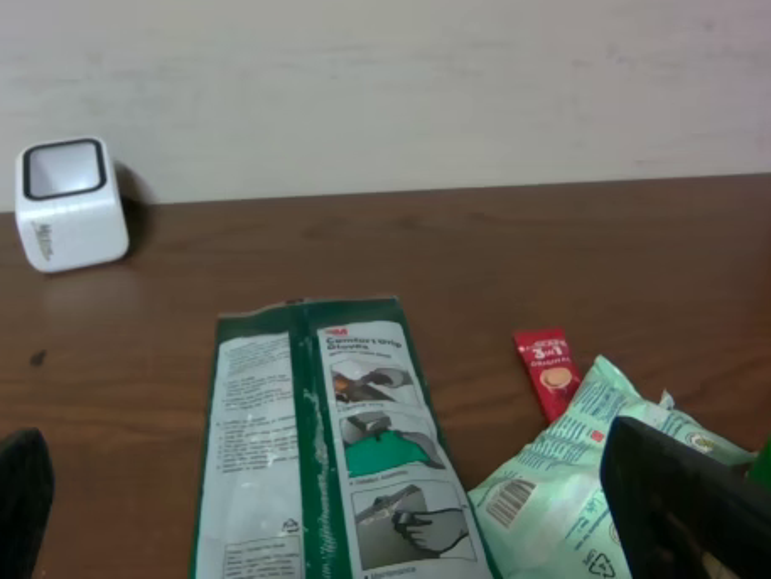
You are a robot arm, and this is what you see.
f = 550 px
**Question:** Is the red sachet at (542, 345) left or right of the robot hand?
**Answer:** right

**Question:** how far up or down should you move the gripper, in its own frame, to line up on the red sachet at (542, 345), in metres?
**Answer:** down: 0.122

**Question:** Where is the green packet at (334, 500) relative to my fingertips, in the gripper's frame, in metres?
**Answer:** right: 0.008, down: 0.134, forward: 0.119

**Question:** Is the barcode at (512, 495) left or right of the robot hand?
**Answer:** right

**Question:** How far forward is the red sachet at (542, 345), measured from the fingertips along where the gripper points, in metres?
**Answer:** 0.237

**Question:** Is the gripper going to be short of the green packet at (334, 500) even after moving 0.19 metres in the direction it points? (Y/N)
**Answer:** N

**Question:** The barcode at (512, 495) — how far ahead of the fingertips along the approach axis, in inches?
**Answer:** 4.8

